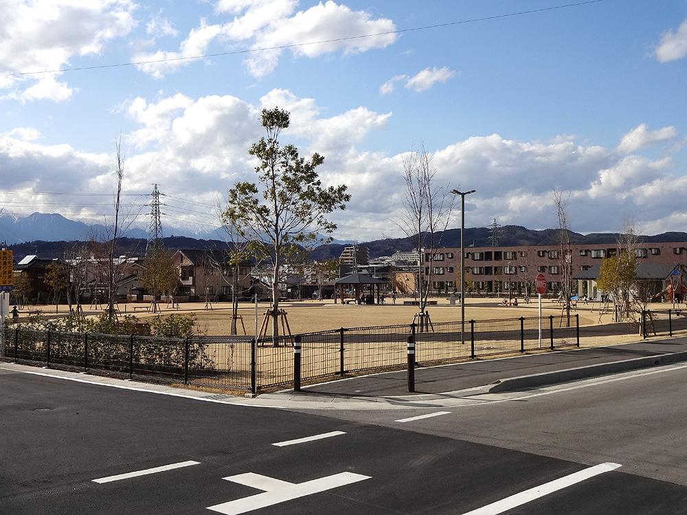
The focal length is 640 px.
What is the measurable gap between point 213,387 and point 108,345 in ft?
15.4

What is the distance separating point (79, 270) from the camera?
6112cm

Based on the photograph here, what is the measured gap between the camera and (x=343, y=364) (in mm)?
16688

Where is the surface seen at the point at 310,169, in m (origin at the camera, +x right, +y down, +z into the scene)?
(-1.42, -3.74, 27.11)

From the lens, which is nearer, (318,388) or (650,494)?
(650,494)

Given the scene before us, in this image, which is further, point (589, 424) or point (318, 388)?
point (318, 388)

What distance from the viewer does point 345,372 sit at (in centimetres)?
1619

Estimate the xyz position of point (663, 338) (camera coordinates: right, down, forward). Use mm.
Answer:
(13446, 3416, 26656)

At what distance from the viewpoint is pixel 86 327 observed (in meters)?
19.9

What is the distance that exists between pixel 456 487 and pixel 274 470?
2.21 metres

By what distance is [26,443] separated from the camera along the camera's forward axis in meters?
9.17

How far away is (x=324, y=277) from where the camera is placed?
1266 inches

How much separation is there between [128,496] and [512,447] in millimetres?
5116

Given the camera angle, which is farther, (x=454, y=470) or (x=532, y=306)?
(x=532, y=306)

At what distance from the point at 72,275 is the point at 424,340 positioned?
46725 millimetres

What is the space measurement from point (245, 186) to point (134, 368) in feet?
38.3

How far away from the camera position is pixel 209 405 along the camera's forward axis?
485 inches

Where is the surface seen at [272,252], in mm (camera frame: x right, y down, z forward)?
(-3130, -227, 27969)

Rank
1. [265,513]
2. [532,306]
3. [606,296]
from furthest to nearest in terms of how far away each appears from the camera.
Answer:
[532,306]
[606,296]
[265,513]

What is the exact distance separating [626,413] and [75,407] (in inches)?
399

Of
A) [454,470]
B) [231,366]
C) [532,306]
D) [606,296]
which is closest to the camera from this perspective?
[454,470]

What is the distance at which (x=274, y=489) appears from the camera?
6.94 meters

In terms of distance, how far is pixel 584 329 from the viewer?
3219 cm
